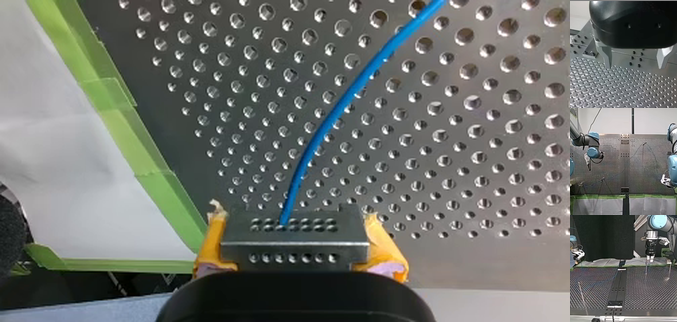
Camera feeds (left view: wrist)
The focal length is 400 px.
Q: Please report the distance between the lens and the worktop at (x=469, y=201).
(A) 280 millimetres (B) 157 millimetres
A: A
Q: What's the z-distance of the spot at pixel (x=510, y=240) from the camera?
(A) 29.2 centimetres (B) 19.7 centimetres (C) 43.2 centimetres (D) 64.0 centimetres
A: A
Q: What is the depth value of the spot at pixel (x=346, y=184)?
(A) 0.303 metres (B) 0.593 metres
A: A
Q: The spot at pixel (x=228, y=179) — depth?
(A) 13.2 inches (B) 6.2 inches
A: A
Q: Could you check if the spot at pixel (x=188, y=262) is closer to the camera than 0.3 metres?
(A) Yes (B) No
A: B
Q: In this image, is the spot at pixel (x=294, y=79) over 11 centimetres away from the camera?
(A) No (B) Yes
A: B
